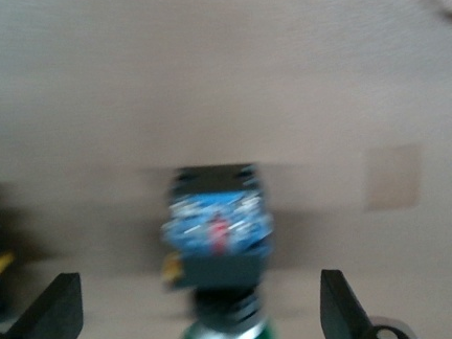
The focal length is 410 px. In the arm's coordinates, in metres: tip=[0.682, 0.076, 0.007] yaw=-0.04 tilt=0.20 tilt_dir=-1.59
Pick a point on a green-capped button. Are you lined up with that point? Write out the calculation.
Green-capped button: pixel (218, 274)
Going straight down, the gripper lands at: (203, 280)
Error right in the picture ~ 0.007 m
Error up in the picture ~ 0.010 m
Picture right, in the arm's axes = (cos(yaw), sin(yaw)) = (cos(-0.04), sin(-0.04)) = (0.999, -0.040)
Picture up, in the arm's axes = (-sin(yaw), cos(yaw)) = (0.040, 0.999)
Move = error right * picture right + error up * picture up = 0.007 * (0.999, -0.040) + 0.010 * (0.040, 0.999) = (0.007, 0.010) m
New position = tip + move = (0.682, 0.076) + (0.007, 0.010) = (0.689, 0.086) m
Length of the move = sqrt(0.007**2 + 0.010**2) = 0.012 m
Lined up (within 0.02 m)? 0.012 < 0.02, so yes
